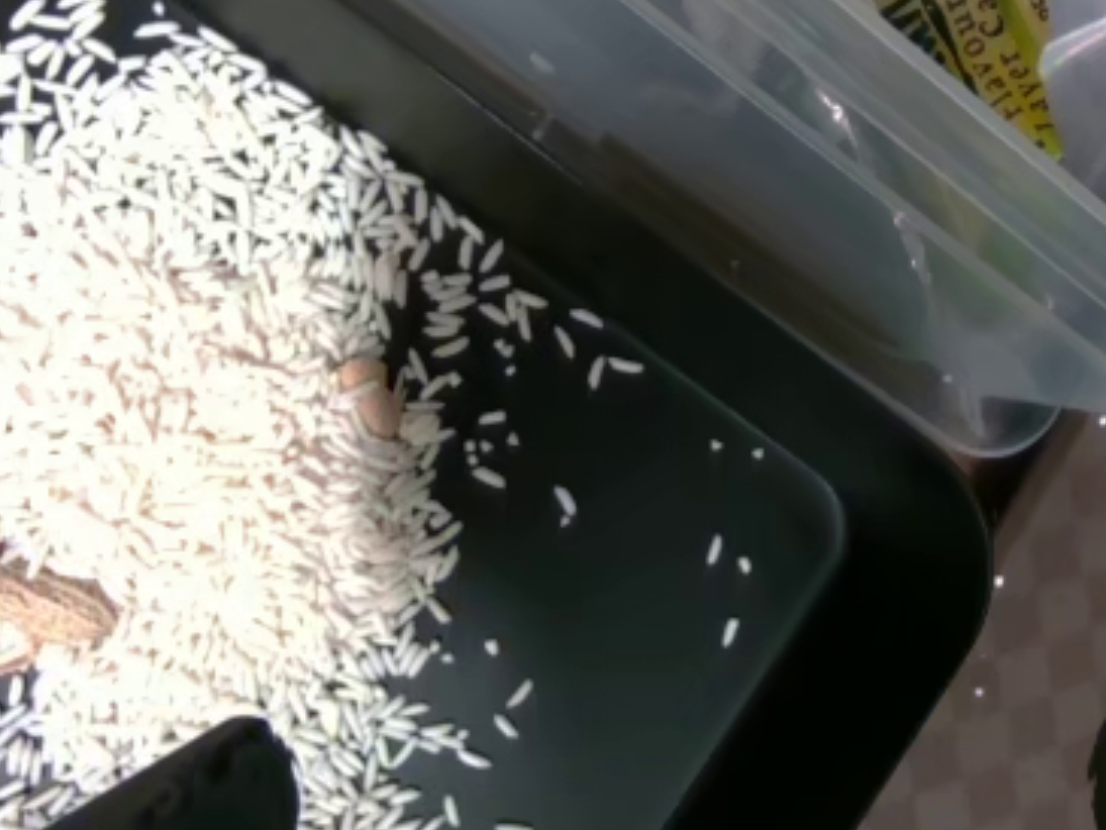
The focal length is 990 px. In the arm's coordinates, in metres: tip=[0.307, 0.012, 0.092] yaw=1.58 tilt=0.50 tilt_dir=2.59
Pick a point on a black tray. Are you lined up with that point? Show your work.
Black tray: pixel (701, 755)
Going straight down, the gripper lands at: (534, 572)
Gap right in the image ≈ 0.036 m
Gap up in the image ≈ -0.039 m
Image right, in the arm's axes = (cos(yaw), sin(yaw)) = (cos(1.58), sin(1.58)) = (-0.009, 1.000)
Image up, in the arm's axes = (-sin(yaw), cos(yaw)) = (-1.000, -0.009)
Move = gap right · image right + gap up · image up = 0.036 · (-0.009, 1.000) + (-0.039) · (-1.000, -0.009) = (0.039, 0.036) m
Target = tip + move = (0.307, 0.012) + (0.039, 0.036) = (0.346, 0.048) m
Distance to move = √(0.039² + 0.036²) = 0.053 m
Lined up (within 0.02 m)? 0.053 ≥ 0.02, so no
